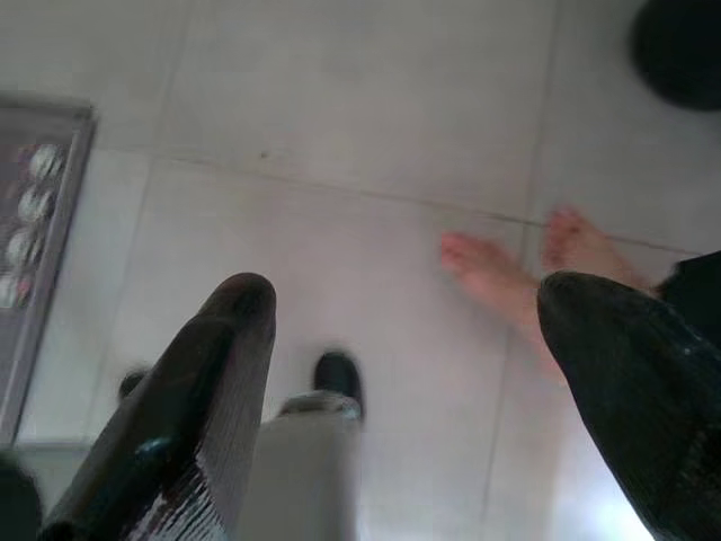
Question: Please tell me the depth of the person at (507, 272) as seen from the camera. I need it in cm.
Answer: about 55.3 cm

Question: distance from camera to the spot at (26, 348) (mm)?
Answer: about 658 mm

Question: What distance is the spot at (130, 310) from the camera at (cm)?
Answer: about 66.0 cm

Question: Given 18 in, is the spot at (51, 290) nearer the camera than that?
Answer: no

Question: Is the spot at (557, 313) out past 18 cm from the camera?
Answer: no

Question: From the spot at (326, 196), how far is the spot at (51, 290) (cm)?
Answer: about 42.7 cm

